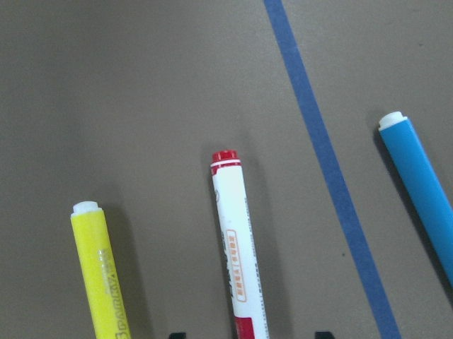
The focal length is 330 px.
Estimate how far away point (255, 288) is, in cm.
15.7
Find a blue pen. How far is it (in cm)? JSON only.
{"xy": [421, 183], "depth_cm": 16.6}
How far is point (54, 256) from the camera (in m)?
0.170
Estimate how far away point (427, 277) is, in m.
0.171
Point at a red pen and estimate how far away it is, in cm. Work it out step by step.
Pixel: (236, 261)
Opposite edges: (224, 248), (254, 243)
Apparent size = √((254 - 224)² + (248 - 243)²) = 30 px
Real size ≈ 1.5 cm
Distance from the camera = focal length × real size / apparent size = 330 × 1.5 / 30 = 16.5 cm
